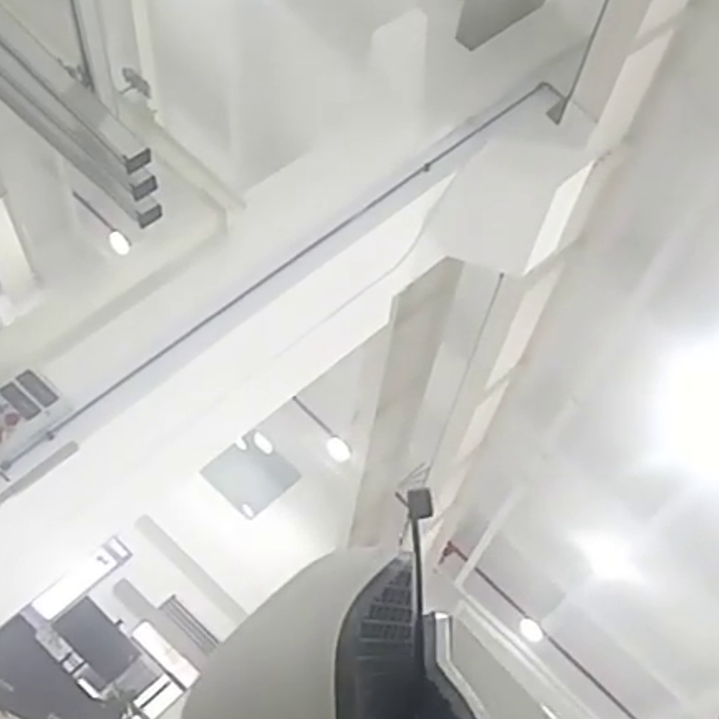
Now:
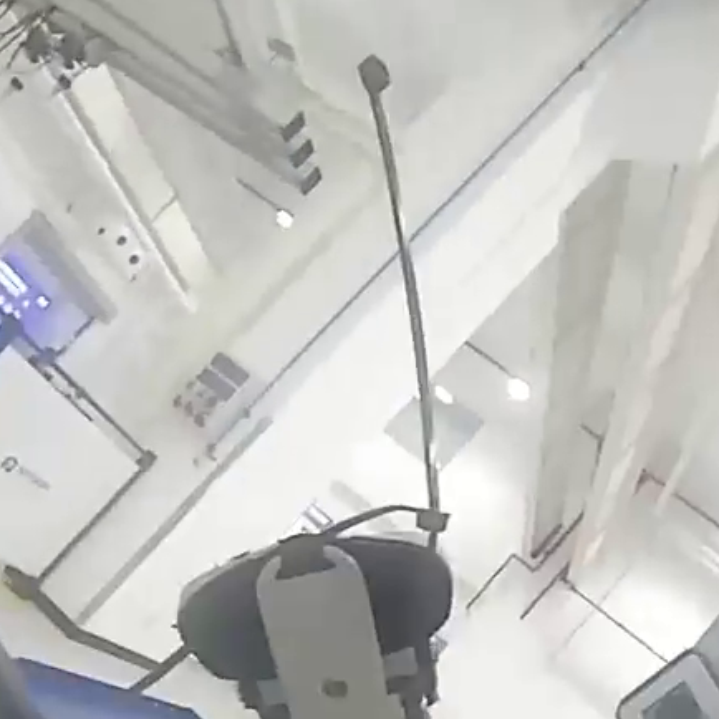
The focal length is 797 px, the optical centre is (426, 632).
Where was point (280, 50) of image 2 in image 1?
[135, 82]
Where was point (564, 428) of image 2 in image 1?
[377, 493]
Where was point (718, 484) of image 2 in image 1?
[514, 564]
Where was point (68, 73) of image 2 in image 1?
out of view
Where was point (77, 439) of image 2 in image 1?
out of view
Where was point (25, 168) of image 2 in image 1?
out of view
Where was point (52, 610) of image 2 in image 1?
out of view
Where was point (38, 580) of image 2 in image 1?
out of view
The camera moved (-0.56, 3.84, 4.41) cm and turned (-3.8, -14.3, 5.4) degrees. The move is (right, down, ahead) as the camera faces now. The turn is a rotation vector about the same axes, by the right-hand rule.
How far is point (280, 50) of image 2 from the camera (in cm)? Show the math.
Same point in image 1: (135, 82)
Lens distortion: too large to triangulate
Estimated depth ≈ 475.5 cm
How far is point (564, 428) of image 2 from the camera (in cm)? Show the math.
Same point in image 1: (377, 493)
Lens distortion: small
Corrected for the turn = (377, 493) rotated by (3.8, 14.3, -5.4) degrees = (562, 431)
Shift in y = 431 - 428 = 3 px, too small to triangulate
Estimated depth ≈ 976.7 cm
